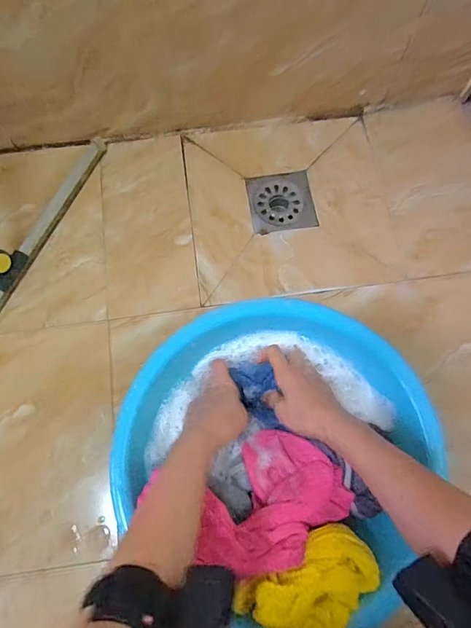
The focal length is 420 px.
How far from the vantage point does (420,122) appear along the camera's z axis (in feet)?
2.193

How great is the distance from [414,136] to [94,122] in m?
0.498

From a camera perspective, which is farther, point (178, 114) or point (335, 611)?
point (178, 114)

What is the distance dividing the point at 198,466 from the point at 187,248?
1.117ft

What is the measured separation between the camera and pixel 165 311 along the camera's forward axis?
0.590m

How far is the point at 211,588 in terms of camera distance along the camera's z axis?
275 mm

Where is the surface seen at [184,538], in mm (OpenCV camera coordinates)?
(-39, 172, 322)

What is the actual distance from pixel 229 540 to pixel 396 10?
0.649 meters

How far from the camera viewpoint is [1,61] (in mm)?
523

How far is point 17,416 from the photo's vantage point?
1.768 ft

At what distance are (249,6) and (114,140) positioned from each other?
11.34 inches

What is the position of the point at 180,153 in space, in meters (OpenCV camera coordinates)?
(-0.088, -0.257, 0.670)

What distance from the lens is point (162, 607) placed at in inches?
10.68

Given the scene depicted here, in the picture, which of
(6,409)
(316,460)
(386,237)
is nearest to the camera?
(316,460)

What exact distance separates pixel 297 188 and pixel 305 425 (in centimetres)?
38.9

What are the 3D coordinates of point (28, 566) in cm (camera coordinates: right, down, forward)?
(-24.4, 29.8, 49.4)

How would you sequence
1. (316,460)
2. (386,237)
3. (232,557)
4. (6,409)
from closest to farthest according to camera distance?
(232,557), (316,460), (6,409), (386,237)

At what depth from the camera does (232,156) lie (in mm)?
673

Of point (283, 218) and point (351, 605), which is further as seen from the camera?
point (283, 218)

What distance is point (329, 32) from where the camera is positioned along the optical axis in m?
0.544

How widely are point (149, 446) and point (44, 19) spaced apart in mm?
512

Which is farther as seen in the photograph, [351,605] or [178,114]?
[178,114]

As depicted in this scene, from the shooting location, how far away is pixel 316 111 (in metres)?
0.689
